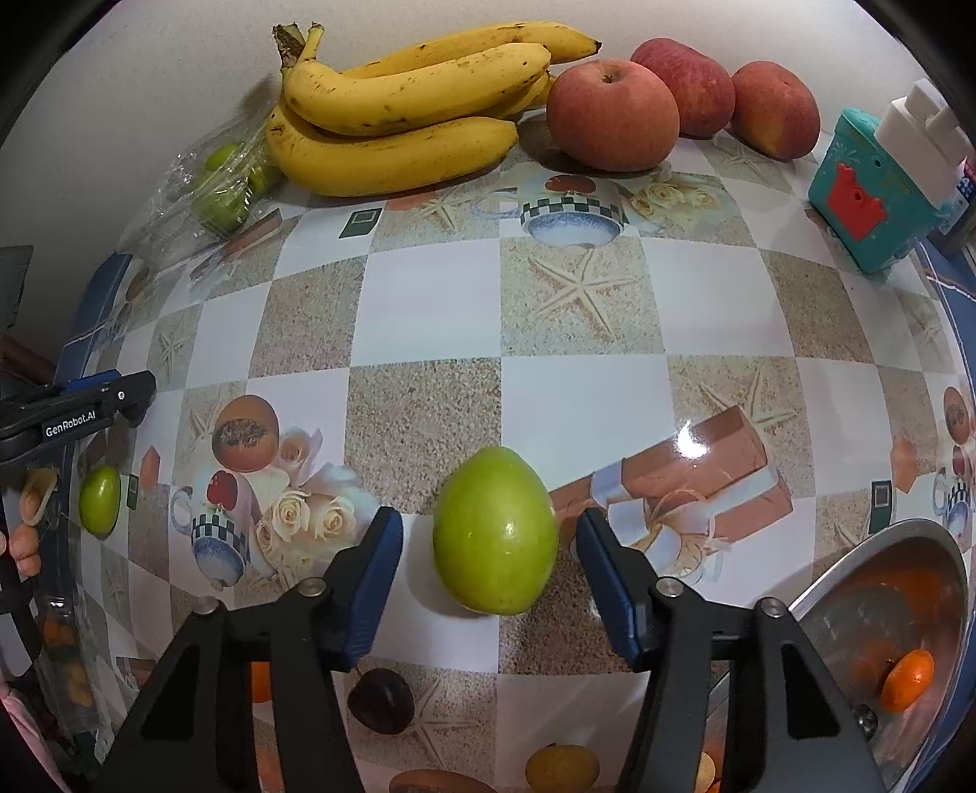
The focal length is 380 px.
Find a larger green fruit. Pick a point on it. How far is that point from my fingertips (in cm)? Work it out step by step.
Where the fingertips would meet: pixel (489, 522), depth: about 12.9 cm
Larger green fruit: pixel (496, 538), depth: about 9.8 cm
Forward = object depth - fingertip depth = 9.8 - 12.9 = -3.1 cm
Right of the fingertips: about 0.2 cm
Down from the fingertips: about -0.4 cm
Distance = sqrt(forward^2 + right^2 + down^2) = sqrt((-3.1)^2 + 0.2^2 + (-0.4)^2) = 3.1 cm
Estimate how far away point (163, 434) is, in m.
0.177
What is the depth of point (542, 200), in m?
0.167
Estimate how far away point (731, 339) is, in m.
0.133
